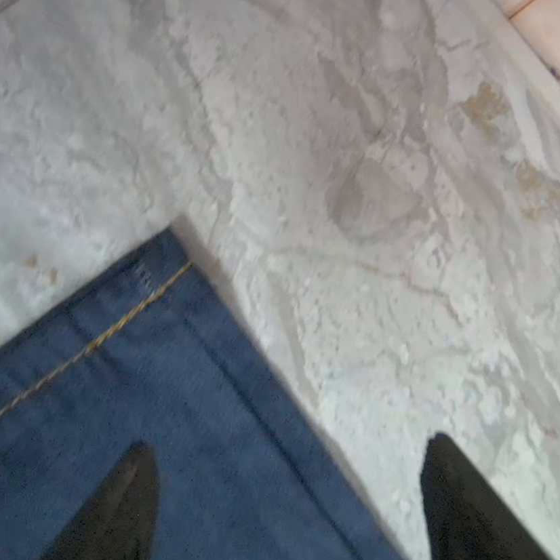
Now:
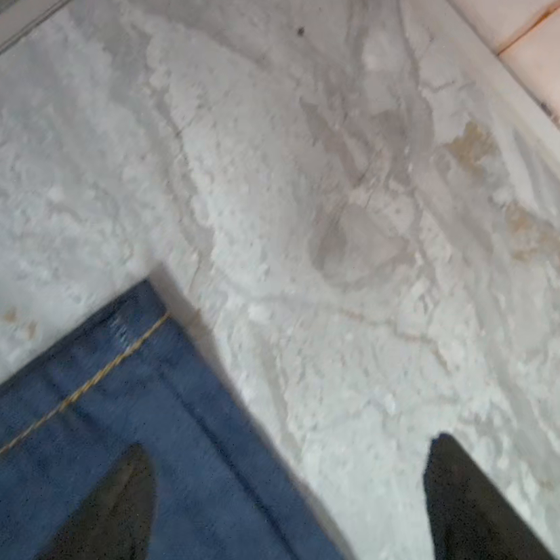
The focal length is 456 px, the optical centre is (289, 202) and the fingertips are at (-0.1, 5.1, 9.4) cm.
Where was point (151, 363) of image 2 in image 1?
[175, 309]
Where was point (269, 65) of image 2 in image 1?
[287, 19]
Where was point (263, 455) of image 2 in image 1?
[282, 401]
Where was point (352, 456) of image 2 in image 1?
[366, 403]
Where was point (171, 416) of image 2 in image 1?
[195, 361]
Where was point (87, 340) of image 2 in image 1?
[112, 285]
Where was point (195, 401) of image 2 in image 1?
[217, 347]
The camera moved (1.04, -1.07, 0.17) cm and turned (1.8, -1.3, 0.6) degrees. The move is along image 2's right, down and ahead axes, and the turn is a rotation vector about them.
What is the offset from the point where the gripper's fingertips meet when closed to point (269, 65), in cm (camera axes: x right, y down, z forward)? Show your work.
Same point in image 1: (287, 19)
Lens distortion: small, but non-square pixels can throw off triangulation
Depth ~ 17.2 cm
Right of the camera ~ -0.7 cm
Down from the camera ~ -4.8 cm
From the fingertips = (right, down, depth) - fingertips = (-0.7, -4.8, 17.2) - (-0.1, 5.1, 9.4) = (-0.6, -9.9, 7.8) cm
If I closed now, would that point be between the fingertips? no
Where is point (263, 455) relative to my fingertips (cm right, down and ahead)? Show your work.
Same point in image 1: (282, 401)
Lens distortion: small, but non-square pixels can throw off triangulation
Depth ~ 15.1 cm
Right of the camera ~ -0.8 cm
Down from the camera ~ 7.8 cm
From the fingertips = (right, down, depth) - fingertips = (-0.8, 7.8, 15.1) - (-0.1, 5.1, 9.4) = (-0.7, 2.7, 5.7) cm
If I closed now, would that point be between the fingertips? no
